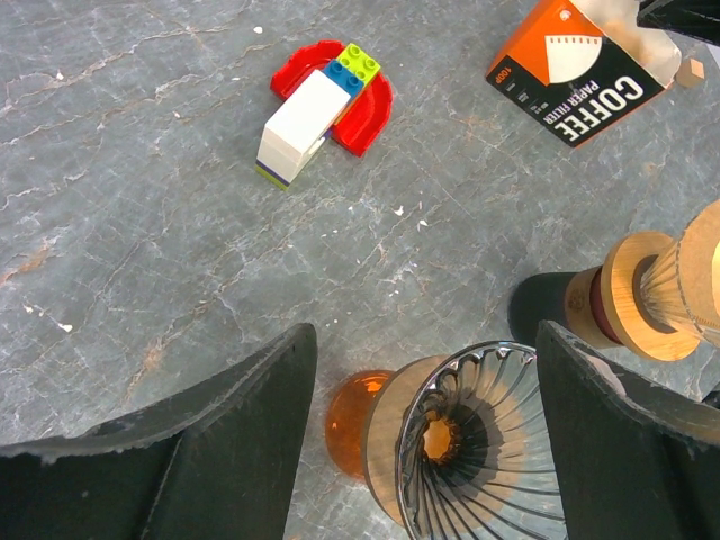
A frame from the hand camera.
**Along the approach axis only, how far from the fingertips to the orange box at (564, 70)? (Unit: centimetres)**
38 cm

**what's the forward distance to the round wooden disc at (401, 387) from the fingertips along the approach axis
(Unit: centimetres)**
4 cm

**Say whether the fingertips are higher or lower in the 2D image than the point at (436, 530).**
Higher

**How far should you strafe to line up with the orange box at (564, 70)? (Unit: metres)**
Right 0.14 m

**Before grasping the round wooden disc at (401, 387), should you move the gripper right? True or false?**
False

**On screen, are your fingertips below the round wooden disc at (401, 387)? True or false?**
False

